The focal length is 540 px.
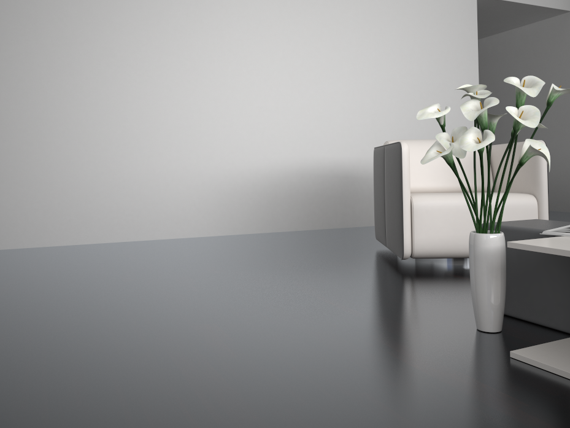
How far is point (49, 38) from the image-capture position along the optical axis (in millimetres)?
3706

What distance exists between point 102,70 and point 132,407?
3163 mm

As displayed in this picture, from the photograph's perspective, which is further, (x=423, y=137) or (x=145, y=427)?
(x=423, y=137)

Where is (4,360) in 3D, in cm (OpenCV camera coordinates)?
(-78, 40, 157)

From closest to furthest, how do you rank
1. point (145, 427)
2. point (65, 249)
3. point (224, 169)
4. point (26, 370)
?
1. point (145, 427)
2. point (26, 370)
3. point (65, 249)
4. point (224, 169)

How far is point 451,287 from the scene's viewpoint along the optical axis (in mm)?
2413

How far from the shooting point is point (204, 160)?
4.24 metres

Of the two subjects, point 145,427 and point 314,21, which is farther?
point 314,21

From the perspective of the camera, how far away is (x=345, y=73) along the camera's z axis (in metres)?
4.70

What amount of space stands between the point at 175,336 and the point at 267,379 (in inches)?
18.4

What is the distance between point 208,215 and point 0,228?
1448 millimetres

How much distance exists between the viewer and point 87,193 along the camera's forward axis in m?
3.90

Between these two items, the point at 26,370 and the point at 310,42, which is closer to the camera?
the point at 26,370

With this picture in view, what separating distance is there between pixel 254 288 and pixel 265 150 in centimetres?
218

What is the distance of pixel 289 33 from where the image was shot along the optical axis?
446 cm

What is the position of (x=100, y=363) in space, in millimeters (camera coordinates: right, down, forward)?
(-501, 402, 1527)

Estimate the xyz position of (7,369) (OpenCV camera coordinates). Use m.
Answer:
(-0.73, 0.41, 1.49)

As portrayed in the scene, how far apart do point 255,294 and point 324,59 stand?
2875mm

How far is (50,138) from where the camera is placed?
377 cm

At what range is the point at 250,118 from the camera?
4367mm

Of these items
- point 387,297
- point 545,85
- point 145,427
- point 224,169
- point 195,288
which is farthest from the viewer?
point 545,85

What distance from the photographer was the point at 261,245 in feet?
12.4

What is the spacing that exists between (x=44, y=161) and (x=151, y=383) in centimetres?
285
